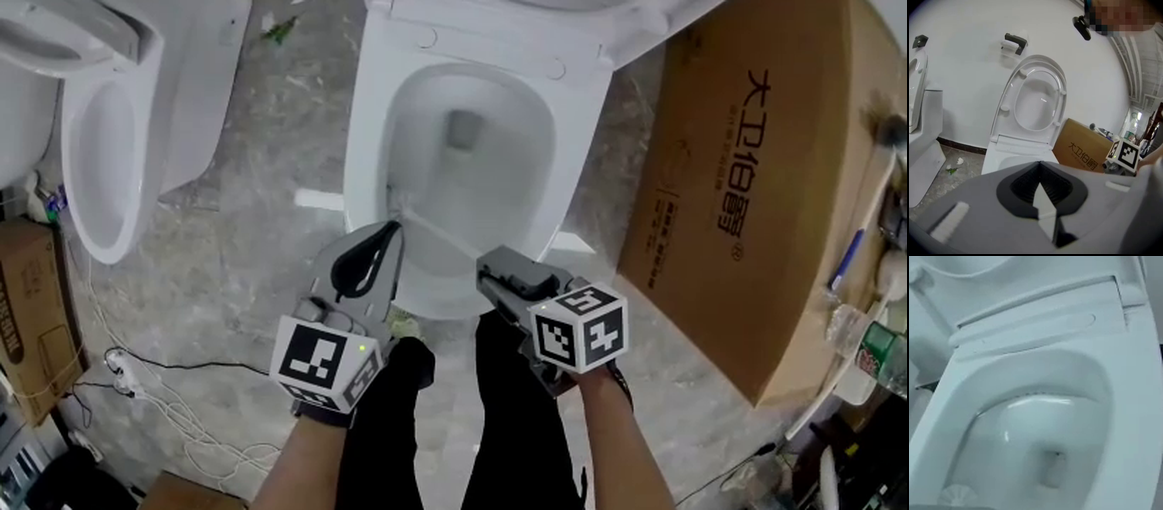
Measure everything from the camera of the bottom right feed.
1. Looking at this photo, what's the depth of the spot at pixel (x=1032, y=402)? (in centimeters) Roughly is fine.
~42 cm.
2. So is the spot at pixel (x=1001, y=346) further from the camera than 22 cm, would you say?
Yes.
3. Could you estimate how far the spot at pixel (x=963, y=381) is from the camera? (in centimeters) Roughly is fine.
~34 cm.
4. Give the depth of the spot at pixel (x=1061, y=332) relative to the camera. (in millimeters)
~297 mm.
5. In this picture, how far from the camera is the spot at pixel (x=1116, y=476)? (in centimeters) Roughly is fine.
~15 cm.
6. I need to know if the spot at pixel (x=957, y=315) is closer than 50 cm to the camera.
Yes.
